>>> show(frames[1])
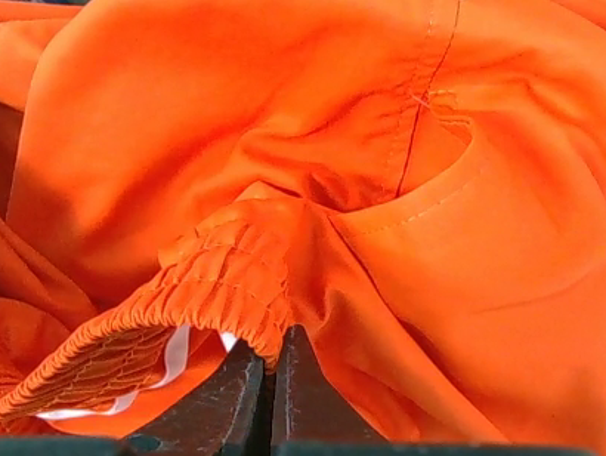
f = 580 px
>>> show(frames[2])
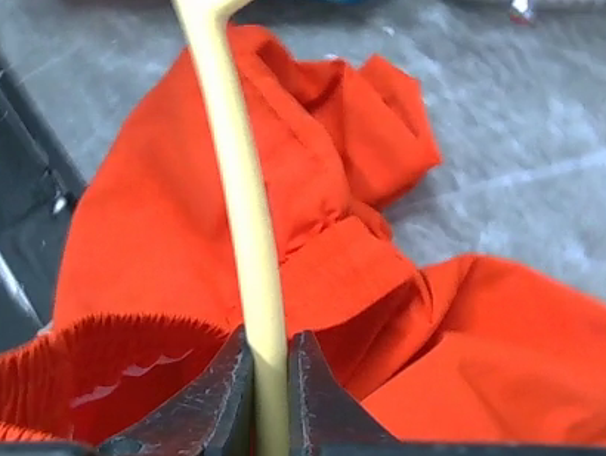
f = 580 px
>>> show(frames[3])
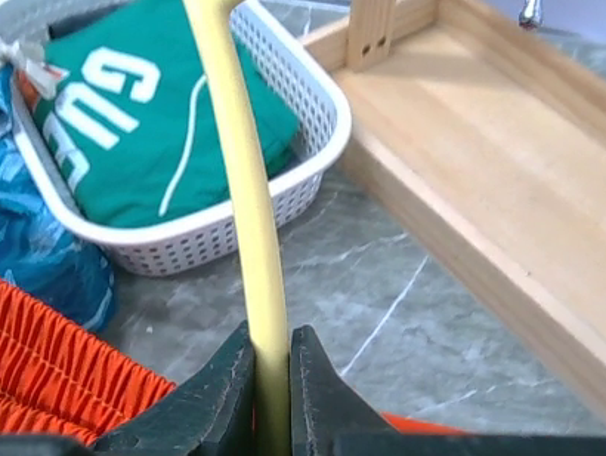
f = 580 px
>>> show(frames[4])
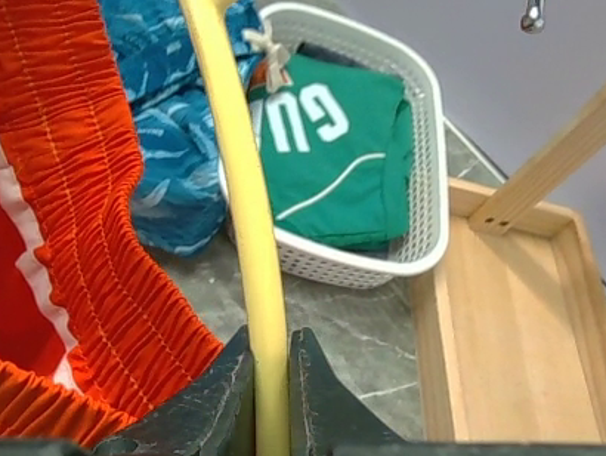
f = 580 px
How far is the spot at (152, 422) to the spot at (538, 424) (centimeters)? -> 61.4
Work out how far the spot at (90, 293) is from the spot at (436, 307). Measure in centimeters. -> 44.3
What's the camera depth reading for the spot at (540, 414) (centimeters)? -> 60.9
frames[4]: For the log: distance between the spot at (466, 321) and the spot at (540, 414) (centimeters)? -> 12.4
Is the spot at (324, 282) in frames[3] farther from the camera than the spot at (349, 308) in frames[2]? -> yes
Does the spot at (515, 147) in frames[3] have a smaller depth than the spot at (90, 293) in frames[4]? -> no
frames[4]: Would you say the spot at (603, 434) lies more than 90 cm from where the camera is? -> no
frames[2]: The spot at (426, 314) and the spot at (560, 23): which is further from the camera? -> spot at (560, 23)
